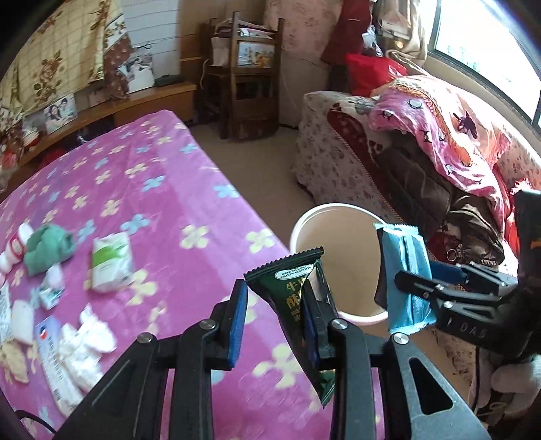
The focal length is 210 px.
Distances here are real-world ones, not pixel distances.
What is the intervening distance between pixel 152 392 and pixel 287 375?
5.83 inches

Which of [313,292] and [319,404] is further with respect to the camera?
[319,404]

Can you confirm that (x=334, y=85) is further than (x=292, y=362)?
Yes

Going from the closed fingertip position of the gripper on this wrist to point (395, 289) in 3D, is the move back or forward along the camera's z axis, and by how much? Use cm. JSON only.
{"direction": "forward", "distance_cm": 1.9}

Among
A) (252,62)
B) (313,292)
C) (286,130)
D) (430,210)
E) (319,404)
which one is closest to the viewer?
(313,292)

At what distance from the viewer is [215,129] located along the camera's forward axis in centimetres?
140.7

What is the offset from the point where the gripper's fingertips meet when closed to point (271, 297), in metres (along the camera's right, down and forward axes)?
(0.001, 0.001, -0.020)

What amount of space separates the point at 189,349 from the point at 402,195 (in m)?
0.607

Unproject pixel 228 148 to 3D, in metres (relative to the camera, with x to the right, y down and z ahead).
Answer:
(-0.267, -0.532, 1.227)

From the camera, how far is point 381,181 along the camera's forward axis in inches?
21.80

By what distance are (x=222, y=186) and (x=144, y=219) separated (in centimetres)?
12.9

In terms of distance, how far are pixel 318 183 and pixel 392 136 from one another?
0.432 metres

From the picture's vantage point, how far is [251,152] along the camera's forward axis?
1.221 metres

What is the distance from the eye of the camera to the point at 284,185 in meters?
1.040

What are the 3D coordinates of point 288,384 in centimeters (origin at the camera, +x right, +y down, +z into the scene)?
(1.7, 13.8, 15.2)

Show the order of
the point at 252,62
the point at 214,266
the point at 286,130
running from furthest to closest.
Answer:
the point at 286,130, the point at 252,62, the point at 214,266

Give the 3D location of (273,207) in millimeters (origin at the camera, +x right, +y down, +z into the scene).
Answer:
(16, -110, 928)

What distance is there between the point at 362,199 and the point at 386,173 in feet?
0.552

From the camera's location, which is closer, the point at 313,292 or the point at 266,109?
the point at 313,292

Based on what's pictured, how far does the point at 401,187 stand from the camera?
0.487 m

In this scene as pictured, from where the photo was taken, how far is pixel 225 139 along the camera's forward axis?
4.282 feet

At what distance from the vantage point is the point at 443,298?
103 mm

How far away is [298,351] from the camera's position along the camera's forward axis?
102 mm

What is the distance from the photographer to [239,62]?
37.12 inches

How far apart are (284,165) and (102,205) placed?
1027mm

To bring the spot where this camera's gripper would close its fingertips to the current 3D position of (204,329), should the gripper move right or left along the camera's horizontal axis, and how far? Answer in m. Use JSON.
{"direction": "left", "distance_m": 0.026}

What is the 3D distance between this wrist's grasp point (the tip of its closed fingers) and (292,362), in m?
0.096
